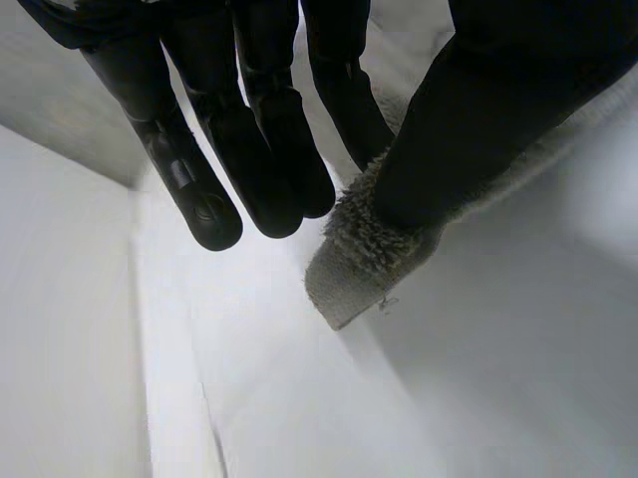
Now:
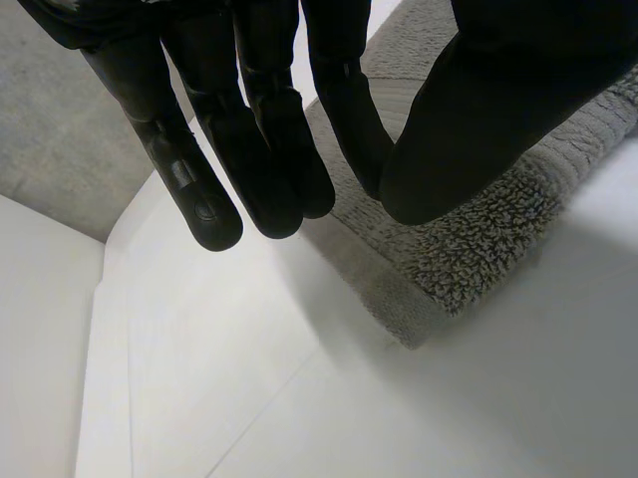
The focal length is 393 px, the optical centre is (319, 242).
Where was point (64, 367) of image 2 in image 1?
[117, 298]
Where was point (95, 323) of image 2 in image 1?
[137, 261]
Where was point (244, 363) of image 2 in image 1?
[290, 282]
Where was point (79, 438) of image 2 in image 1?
[138, 354]
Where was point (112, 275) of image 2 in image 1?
[147, 219]
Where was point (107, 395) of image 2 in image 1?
[160, 319]
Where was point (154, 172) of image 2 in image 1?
hidden
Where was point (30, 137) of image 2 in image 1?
[60, 88]
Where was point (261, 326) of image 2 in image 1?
[303, 251]
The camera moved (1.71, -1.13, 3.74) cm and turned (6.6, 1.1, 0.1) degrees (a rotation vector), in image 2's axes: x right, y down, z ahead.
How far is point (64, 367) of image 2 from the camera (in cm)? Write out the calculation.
Same point in image 1: (117, 298)
Lens distortion: small
Without the rotation = (117, 298) rotated by (-6.6, -1.1, -0.1) degrees = (103, 346)
Disparity in x = 103 - 64 = 39 px
Pixels from centre = 103 - 319 = -216 px
Depth = (focal length * move right - pixels from centre * move ahead) / disparity = (393 * 1.71 - (-216) * 3.74) / 39 = (672.03 - (-807.84)) / 39 = 1479.87 / 39 = 37.9 cm
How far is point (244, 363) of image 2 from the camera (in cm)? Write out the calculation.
Same point in image 1: (290, 282)
Lens distortion: small
Without the rotation = (290, 282) rotated by (-6.6, -1.1, -0.1) degrees = (282, 329)
Disparity in x = 282 - 244 = 38 px
Pixels from centre = 282 - 319 = -37 px
Depth = (focal length * move right - pixels from centre * move ahead) / disparity = (393 * 1.71 - (-37) * 3.74) / 38 = (672.03 - (-138.38)) / 38 = 810.41 / 38 = 21.3 cm
